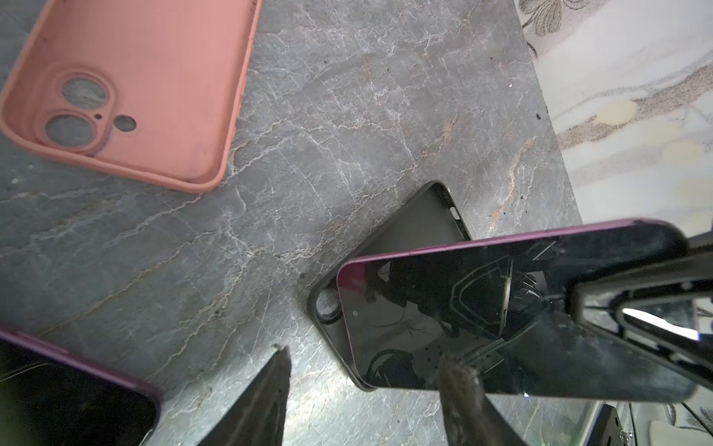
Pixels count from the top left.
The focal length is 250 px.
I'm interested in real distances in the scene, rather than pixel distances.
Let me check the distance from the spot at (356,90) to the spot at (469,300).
16.0 cm or so.
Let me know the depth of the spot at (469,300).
The camera is 11.7 cm from the spot at (469,300).
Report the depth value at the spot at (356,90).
Roughly 19.3 cm from the viewpoint.
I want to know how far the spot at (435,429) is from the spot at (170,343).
Around 18.3 cm.
